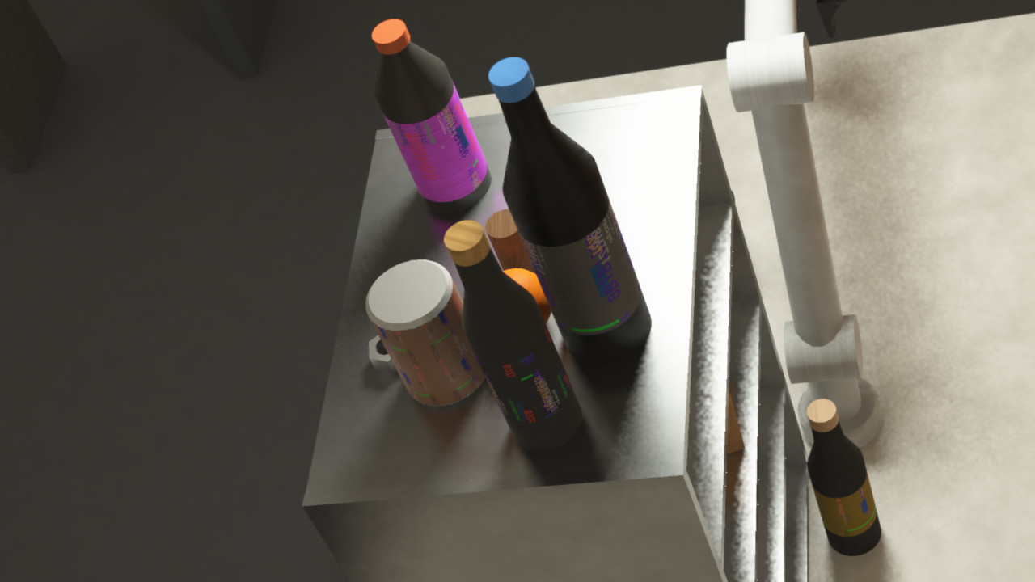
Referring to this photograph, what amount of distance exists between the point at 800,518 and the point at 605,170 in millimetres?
600

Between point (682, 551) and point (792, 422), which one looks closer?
point (682, 551)

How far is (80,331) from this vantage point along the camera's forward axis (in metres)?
3.763

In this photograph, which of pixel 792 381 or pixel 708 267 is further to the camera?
pixel 792 381

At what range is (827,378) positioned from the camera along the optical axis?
2.104 meters

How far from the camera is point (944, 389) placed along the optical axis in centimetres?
220.8

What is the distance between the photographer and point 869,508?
2051 mm

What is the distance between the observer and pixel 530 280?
158.9 centimetres

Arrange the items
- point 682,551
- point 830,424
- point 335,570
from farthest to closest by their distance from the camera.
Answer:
point 335,570 > point 830,424 > point 682,551

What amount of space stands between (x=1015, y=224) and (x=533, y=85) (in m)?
1.125

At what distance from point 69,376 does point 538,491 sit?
2.348 metres

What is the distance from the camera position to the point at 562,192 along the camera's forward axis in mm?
1433

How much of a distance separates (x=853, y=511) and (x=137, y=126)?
2.482 m

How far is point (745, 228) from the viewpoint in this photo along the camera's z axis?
2455 mm

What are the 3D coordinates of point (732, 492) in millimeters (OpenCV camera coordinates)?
(205, 193, 1820)

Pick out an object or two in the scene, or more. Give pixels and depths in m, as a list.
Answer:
- bottle (513,345): 1.436 m

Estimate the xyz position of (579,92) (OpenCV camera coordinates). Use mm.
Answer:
(88, -283, 2711)

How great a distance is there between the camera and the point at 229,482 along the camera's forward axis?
3400 mm
